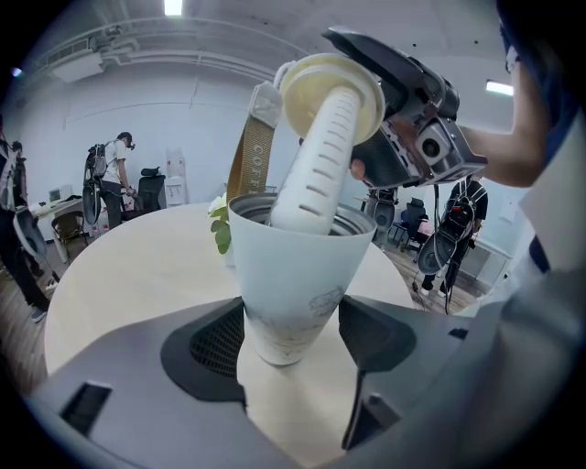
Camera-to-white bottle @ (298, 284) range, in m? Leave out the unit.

0.06

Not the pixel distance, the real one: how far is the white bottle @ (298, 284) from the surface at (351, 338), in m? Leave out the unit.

0.06

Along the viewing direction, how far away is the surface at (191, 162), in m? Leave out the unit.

1.78

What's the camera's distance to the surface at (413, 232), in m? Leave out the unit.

2.30

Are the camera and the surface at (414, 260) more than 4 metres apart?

no

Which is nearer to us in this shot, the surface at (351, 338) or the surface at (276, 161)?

surface at (351, 338)

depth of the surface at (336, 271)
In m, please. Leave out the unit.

0.05

